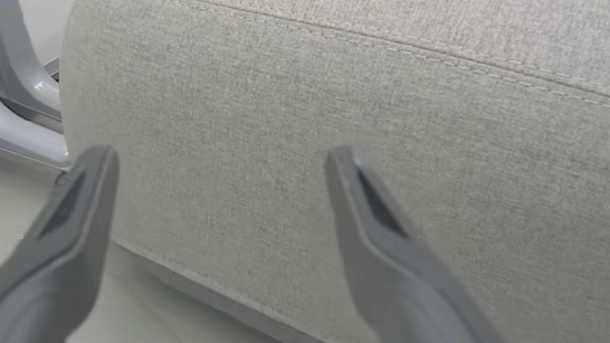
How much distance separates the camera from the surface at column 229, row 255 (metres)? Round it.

0.38 m.

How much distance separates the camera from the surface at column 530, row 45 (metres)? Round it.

0.26 m.

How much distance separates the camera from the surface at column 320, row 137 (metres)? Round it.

0.29 m.

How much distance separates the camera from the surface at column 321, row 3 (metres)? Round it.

0.29 m.

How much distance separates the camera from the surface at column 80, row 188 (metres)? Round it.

0.09 m.

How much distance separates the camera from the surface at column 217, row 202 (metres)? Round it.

0.35 m.

